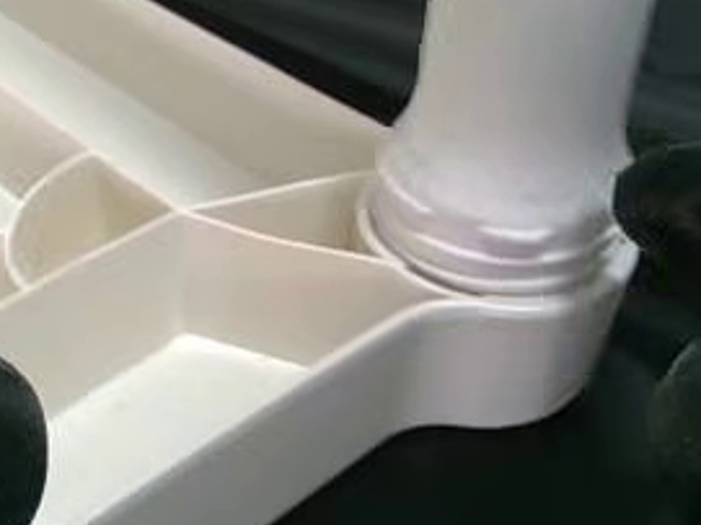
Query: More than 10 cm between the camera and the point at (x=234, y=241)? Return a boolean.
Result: true
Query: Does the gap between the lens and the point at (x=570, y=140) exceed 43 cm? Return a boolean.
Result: false
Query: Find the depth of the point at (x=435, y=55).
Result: 19.8 cm
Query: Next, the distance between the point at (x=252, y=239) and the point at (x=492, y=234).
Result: 4.7 cm
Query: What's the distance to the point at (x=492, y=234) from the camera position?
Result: 20.0 cm
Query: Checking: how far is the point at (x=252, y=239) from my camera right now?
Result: 21.0 cm
